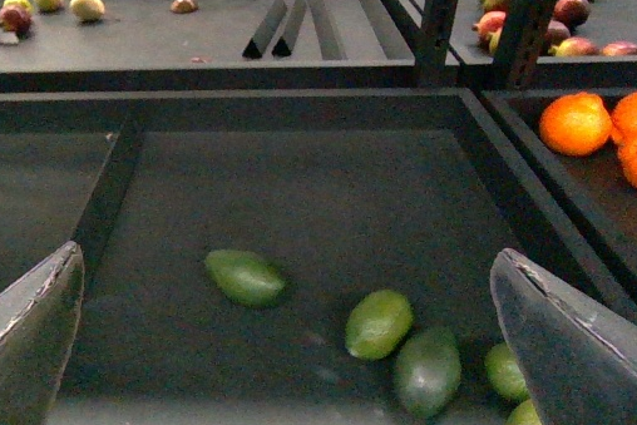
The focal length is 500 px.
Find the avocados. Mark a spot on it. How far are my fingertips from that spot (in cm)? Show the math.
Where the fingertips would meet: at (285, 264), depth ~ 10.0 cm
Avocados: at (246, 276), depth ~ 56.3 cm
Forward = object depth - fingertip depth = 56.3 - 10.0 = 46.3 cm
Right of the fingertips ~ -0.7 cm
Down from the fingertips ~ 11.7 cm
Total distance = sqrt(forward**2 + right**2 + down**2) = sqrt(46.3**2 + (-0.7)**2 + 11.7**2) = 47.8 cm
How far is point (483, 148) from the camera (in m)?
0.760
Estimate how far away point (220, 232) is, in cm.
68.4
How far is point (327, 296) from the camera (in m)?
0.589
